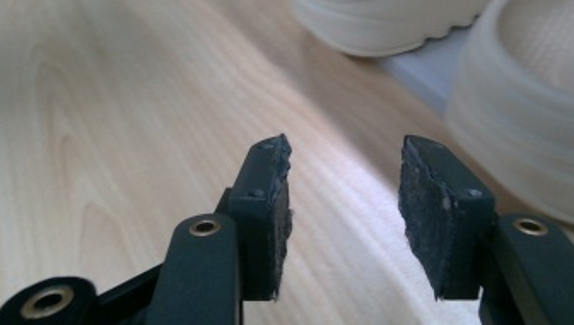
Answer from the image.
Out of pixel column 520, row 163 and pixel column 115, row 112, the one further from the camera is pixel column 115, row 112.
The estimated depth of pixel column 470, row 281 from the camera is 7.6cm.
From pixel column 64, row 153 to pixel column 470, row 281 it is 23.0cm.
